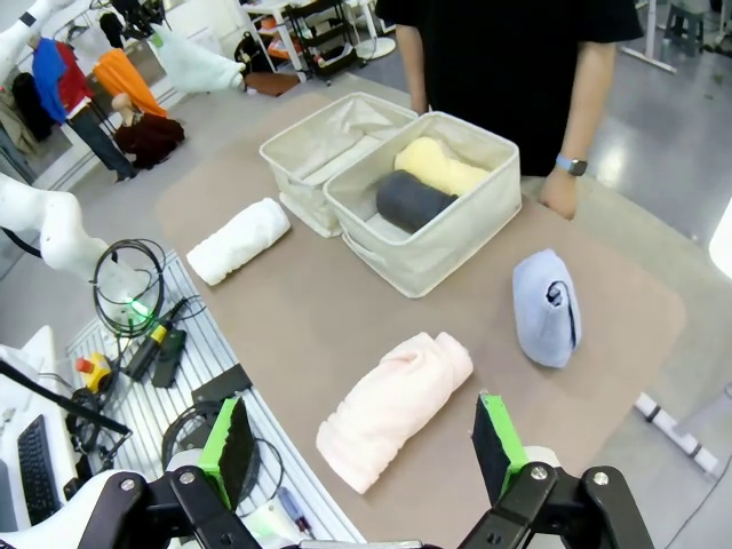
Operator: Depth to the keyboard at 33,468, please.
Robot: Around 72.2 centimetres
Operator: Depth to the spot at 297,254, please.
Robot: Around 80.3 centimetres
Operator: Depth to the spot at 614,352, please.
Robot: Around 52.9 centimetres
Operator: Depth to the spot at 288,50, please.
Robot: Around 296.4 centimetres
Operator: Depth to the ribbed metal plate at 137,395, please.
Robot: Around 89.2 centimetres
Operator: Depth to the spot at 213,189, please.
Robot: Around 102.5 centimetres
